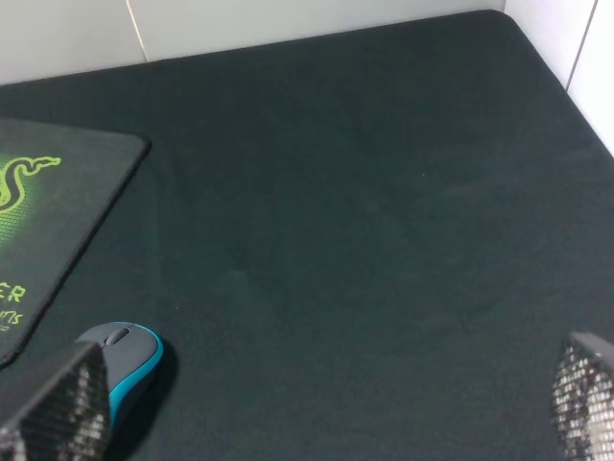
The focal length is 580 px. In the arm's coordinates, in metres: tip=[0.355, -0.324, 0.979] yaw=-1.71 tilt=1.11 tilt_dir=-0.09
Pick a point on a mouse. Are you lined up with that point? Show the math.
Mouse: pixel (132, 350)
Going straight down, the gripper lands: below the image
Gap right in the image ≈ -0.139 m
Gap up in the image ≈ 0.138 m
Image right, in the arm's axes = (cos(yaw), sin(yaw)) = (cos(-1.71), sin(-1.71)) = (-0.139, -0.990)
Image up, in the arm's axes = (-sin(yaw), cos(yaw)) = (0.990, -0.139)
Move = gap right · image right + gap up · image up = -0.139 · (-0.139, -0.990) + 0.138 · (0.990, -0.139) = (0.156, 0.118) m
Goal = tip + move = (0.355, -0.324) + (0.156, 0.118) = (0.511, -0.206) m
Distance to move = √(0.156² + 0.118²) = 0.196 m
Lined up (within 0.02 m)? 0.196 ≥ 0.02, so no
